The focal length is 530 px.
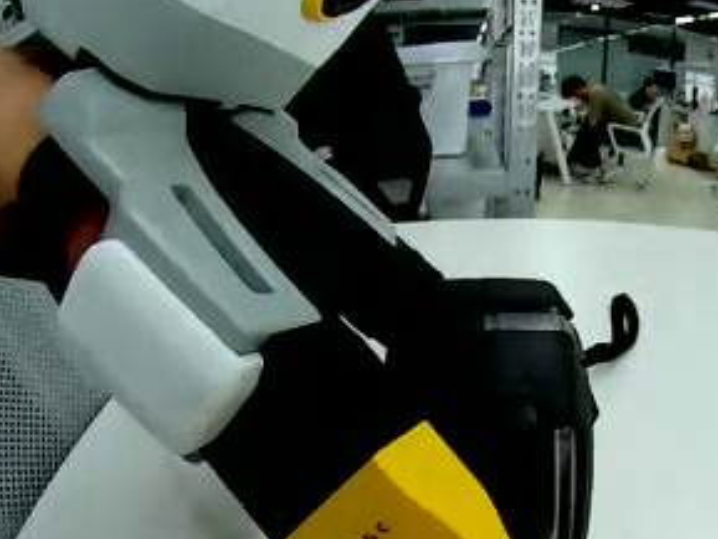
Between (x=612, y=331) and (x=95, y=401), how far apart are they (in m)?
0.30

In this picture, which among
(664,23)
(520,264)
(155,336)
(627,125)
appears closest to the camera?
(155,336)

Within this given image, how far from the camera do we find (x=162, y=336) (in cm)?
7.2

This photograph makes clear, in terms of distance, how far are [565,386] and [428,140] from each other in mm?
913

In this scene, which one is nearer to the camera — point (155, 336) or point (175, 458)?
point (155, 336)

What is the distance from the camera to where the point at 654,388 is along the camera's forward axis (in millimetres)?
207

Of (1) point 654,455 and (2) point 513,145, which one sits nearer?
(1) point 654,455

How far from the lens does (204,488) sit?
19.2 cm

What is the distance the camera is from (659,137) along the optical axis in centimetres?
426.9

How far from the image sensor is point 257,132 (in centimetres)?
13.7

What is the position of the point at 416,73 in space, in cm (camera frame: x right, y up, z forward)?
(8.6, 38.4, 97.1)

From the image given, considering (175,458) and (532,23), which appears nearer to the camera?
(175,458)

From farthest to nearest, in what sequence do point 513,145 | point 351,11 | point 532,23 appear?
point 513,145 > point 532,23 > point 351,11

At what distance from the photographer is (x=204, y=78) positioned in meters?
0.10

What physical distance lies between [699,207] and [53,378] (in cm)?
373.9

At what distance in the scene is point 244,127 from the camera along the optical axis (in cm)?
13.2

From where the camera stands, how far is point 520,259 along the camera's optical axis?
382 millimetres

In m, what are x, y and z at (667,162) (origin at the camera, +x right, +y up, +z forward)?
(2.627, 1.128, 4.122)

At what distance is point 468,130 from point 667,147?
4.05 m

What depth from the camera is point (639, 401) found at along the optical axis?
20.1cm

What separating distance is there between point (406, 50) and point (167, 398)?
3.218 ft

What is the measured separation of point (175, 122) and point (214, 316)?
0.166 feet

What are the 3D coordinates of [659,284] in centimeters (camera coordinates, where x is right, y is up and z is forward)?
(20.3, -0.2, 32.1)
